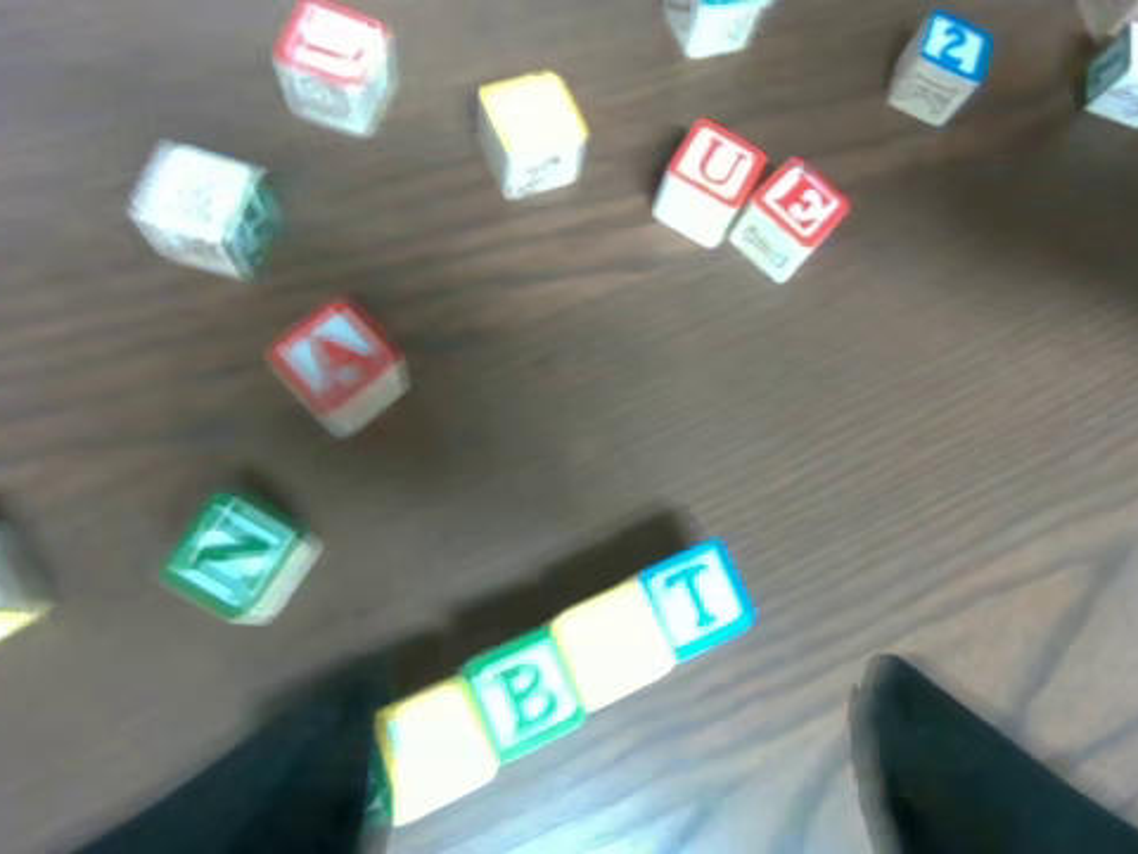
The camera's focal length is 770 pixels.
1. width check, the pale yellow-faced cube at (605, 629) vs 1.8 cm: is it wider
Reply YES or NO.
YES
2. Distance, the pale yellow-faced cube at (605, 629) to the red-lettered cube at (337, 364) in cm?
11.9
